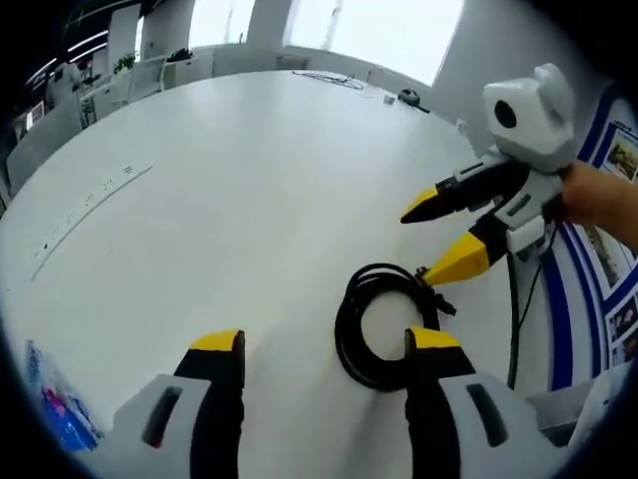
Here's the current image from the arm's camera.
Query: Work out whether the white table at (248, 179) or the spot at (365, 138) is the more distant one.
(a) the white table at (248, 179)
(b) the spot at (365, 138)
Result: b
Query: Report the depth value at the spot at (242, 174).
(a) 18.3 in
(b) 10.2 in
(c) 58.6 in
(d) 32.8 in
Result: b
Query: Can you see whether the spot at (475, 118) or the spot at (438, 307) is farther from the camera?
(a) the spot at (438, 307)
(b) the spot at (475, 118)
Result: b
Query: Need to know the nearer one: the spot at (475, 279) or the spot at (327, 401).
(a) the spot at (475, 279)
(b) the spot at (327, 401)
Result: b
